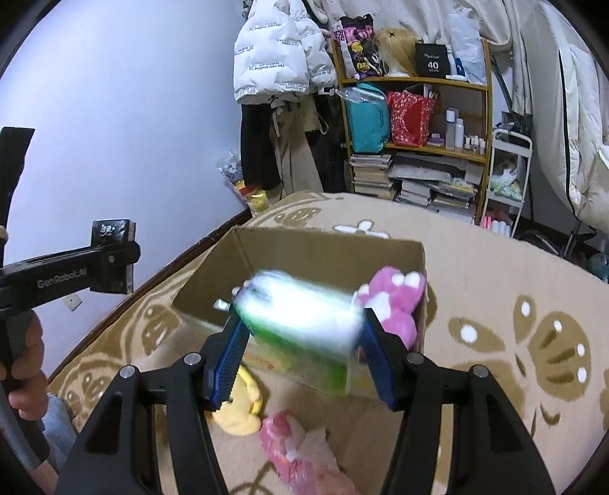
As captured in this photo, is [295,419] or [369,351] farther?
[295,419]

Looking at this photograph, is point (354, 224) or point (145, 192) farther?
point (145, 192)

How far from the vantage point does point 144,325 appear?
1.148 ft

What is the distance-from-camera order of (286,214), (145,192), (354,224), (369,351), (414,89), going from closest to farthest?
(369,351) → (354,224) → (286,214) → (414,89) → (145,192)

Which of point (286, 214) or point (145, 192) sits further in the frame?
point (145, 192)

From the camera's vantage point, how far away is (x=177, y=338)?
0.32 meters

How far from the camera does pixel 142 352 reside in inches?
12.30

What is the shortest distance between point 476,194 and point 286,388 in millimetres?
1130

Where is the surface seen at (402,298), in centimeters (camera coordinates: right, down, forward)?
(8.6, 4.0, 18.9)

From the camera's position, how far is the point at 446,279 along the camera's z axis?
0.32 meters

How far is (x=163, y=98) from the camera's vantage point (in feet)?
2.65

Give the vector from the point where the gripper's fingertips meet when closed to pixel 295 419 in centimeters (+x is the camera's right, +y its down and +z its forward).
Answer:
(-1.0, 13.7, 6.9)

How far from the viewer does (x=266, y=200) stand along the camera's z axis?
1228 mm

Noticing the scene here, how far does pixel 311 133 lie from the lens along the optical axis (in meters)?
1.08

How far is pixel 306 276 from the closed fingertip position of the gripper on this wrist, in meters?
0.20

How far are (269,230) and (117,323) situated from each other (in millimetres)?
399

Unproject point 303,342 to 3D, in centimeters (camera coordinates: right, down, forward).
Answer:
(0.0, 3.8, 9.5)

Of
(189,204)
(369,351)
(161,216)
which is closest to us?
(369,351)

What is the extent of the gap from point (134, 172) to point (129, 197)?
0.397 feet

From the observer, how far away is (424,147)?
877mm

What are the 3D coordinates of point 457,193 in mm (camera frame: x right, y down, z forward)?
(722, -277, 908)

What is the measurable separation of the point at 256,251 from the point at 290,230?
7.1 centimetres

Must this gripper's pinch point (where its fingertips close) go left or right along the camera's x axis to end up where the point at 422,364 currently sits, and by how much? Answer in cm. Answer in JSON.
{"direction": "right", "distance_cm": 4.1}

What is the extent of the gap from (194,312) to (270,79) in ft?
2.68

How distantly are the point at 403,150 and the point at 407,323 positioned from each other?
1040 millimetres

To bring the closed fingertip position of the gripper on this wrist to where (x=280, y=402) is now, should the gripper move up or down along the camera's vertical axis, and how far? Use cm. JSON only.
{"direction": "down", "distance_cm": 13.6}

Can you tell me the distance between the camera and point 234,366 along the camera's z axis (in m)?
0.08
